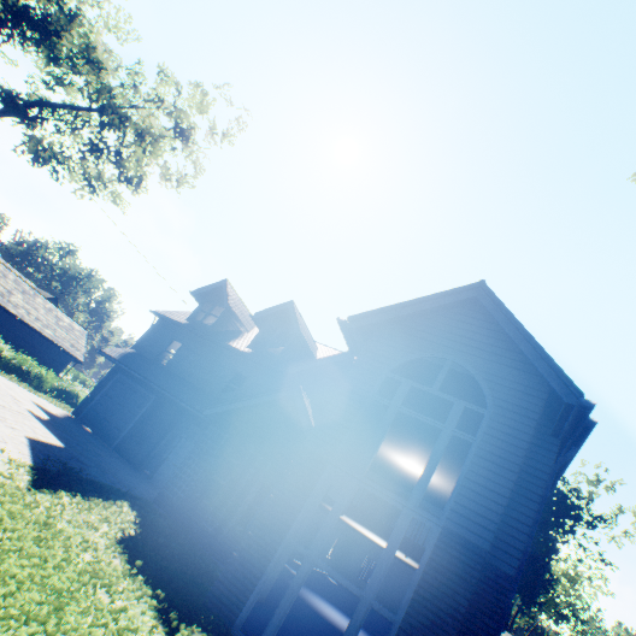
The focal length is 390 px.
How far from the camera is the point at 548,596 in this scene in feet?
227

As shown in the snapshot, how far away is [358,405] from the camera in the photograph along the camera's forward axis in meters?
8.81

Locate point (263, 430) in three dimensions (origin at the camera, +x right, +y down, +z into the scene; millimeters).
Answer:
(-1908, 3996, 13271)

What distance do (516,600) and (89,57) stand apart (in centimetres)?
8870

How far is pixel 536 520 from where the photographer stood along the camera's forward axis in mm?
7823

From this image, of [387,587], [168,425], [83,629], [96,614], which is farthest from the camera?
[387,587]

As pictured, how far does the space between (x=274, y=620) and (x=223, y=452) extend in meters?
7.01

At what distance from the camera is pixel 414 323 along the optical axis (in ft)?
32.1

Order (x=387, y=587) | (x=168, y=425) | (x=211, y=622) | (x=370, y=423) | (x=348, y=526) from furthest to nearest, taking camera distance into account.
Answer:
(x=387, y=587)
(x=348, y=526)
(x=168, y=425)
(x=370, y=423)
(x=211, y=622)

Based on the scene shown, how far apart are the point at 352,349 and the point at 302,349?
9.68 m

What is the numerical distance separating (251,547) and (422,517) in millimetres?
3463

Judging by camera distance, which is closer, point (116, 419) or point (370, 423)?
point (370, 423)

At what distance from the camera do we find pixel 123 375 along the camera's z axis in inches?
814

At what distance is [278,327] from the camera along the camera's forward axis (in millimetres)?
19877

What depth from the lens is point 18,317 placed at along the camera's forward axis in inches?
1069

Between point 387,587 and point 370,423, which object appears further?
point 387,587

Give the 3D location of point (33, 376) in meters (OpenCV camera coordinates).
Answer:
(-19.76, 4.18, 26.70)

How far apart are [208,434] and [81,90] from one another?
22543 mm

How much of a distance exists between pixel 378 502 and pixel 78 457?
64.3 feet

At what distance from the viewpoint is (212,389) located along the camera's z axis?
18293 mm

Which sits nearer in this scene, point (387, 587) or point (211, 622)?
point (211, 622)

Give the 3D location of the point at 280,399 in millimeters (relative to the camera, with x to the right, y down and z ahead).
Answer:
(-1322, 2913, 13380)

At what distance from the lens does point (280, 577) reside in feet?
47.6
